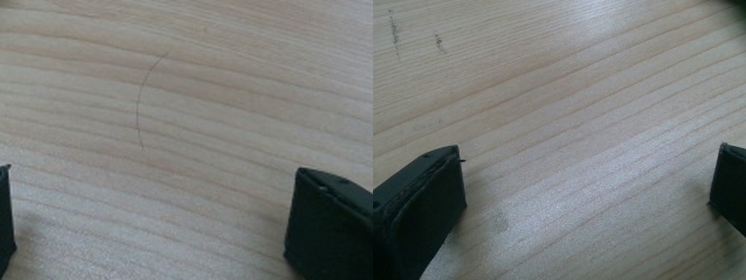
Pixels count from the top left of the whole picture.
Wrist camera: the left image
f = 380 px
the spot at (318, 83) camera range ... 0.141 meters
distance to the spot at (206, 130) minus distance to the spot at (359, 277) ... 0.052 meters
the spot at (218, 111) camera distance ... 0.128 meters
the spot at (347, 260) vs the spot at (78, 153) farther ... The spot at (78, 153)
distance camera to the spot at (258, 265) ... 0.102 meters
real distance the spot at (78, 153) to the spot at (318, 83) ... 0.086 meters
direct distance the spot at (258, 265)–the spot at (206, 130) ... 0.044 meters
